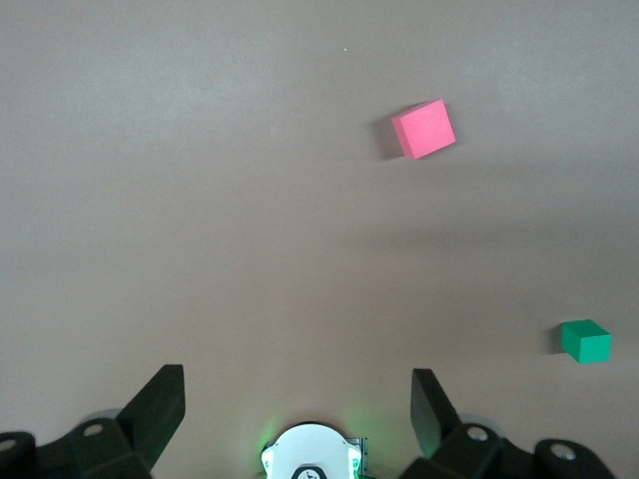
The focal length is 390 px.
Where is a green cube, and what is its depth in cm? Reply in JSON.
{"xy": [586, 341], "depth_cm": 62.1}
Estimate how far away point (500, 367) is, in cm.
69.1
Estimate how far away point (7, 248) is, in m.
0.611
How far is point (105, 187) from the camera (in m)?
0.584
